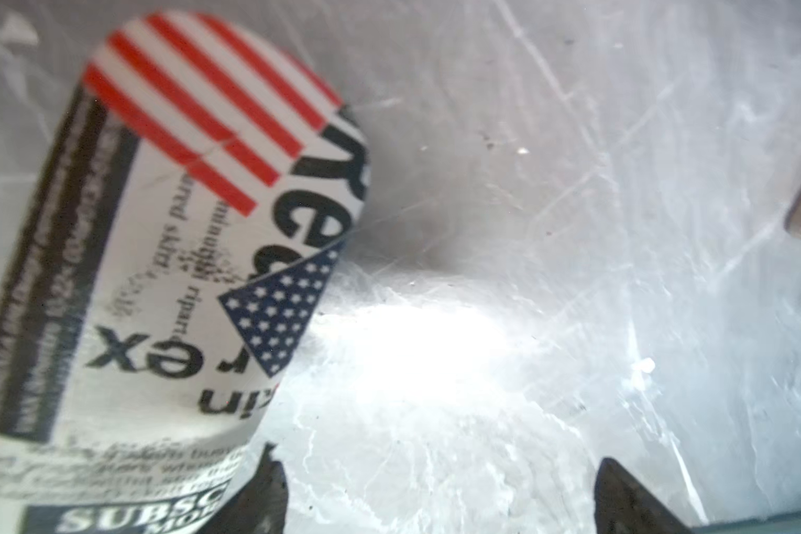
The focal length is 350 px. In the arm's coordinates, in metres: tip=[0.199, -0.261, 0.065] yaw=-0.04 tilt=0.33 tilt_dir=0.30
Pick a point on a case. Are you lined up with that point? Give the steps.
Case: at (171, 275)
Where the gripper would land: (406, 366)
Offset right in the image ≈ -0.059 m
Offset up in the image ≈ 0.053 m
Image right, in the arm's axes = (cos(yaw), sin(yaw)) = (cos(-0.04), sin(-0.04)) = (0.999, -0.040)
Image up, in the arm's axes = (-sin(yaw), cos(yaw)) = (0.040, 0.999)
Move = offset right × image right + offset up × image up = -0.059 × (0.999, -0.040) + 0.053 × (0.040, 0.999) = (-0.057, 0.055) m
Goal = tip + move = (0.199, -0.261) + (-0.057, 0.055) = (0.142, -0.206) m
Length of the move = √((-0.057)² + 0.055²) = 0.079 m
Lined up (within 0.02 m)? 0.079 ≥ 0.02, so no
